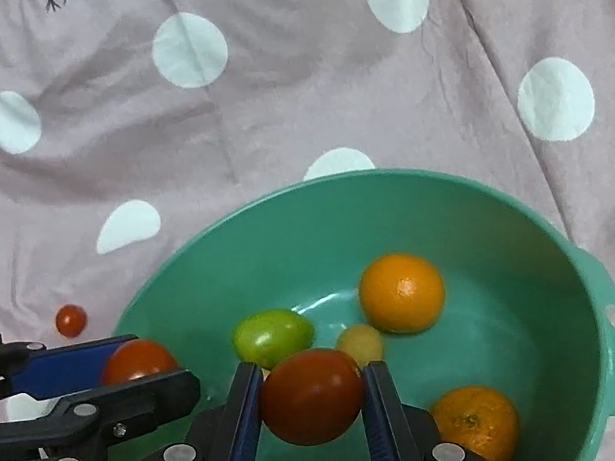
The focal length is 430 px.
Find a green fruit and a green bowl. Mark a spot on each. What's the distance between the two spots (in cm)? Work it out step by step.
Green fruit: pixel (274, 334), depth: about 22.7 cm
Green bowl: pixel (532, 322), depth: about 17.5 cm
Difference across the image: about 12.1 cm
Depth difference = 22.7 - 17.5 = 5.2 cm
Straight-line distance = sqrt(difference across the image^2 + depth difference^2) = sqrt(12.1^2 + 5.2^2) = 13.2 cm
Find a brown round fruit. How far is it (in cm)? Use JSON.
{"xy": [313, 394], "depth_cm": 10.3}
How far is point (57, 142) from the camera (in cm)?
35.3
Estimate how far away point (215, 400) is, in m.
0.228
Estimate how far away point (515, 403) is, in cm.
17.1
